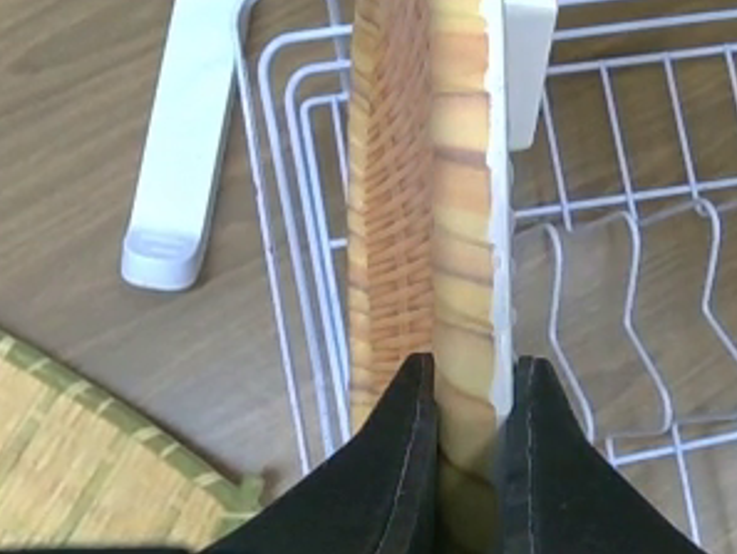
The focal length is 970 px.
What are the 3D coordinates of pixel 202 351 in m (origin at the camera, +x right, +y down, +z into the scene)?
(-0.068, 0.031, 0.428)

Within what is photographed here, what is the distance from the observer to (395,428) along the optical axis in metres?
0.111

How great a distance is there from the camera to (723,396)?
16.51 inches

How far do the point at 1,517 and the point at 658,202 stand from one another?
30.6cm

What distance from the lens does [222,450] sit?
16.63 inches

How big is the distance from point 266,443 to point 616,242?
0.175 metres

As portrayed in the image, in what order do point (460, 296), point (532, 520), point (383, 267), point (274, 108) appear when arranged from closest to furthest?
point (532, 520) → point (460, 296) → point (383, 267) → point (274, 108)

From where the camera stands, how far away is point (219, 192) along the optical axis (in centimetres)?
43.6

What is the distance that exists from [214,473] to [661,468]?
0.189 m

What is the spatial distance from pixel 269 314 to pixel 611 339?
150mm

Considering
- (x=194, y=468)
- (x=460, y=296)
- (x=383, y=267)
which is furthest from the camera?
(x=194, y=468)

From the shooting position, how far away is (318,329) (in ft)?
1.396

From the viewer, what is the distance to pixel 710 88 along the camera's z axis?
0.435 meters

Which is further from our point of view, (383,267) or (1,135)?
(1,135)

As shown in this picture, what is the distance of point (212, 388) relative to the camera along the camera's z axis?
426 mm

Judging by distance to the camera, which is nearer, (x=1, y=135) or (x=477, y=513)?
(x=477, y=513)

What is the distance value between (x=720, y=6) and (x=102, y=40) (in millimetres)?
283

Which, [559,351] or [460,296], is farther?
[559,351]

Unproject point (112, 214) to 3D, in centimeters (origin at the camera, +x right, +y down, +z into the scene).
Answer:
(-10.7, -2.7, 43.6)

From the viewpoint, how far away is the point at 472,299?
0.116m

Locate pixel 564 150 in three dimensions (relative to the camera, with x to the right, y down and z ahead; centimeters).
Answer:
(8.9, -5.7, 43.1)

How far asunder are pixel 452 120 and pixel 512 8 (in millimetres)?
49

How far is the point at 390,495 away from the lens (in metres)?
0.092
